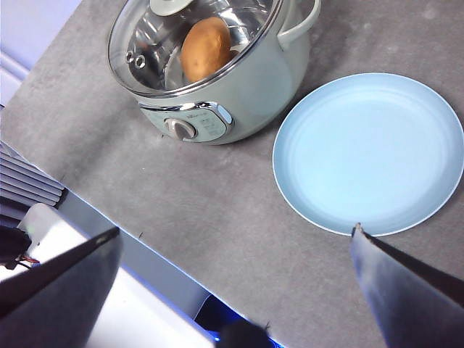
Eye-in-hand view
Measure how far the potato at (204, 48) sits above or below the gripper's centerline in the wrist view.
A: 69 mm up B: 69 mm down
A

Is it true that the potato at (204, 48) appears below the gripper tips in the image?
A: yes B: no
B

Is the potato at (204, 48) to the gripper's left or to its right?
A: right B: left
B

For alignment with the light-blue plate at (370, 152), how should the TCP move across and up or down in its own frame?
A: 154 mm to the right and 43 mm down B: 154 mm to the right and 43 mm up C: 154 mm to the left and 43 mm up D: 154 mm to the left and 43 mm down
A

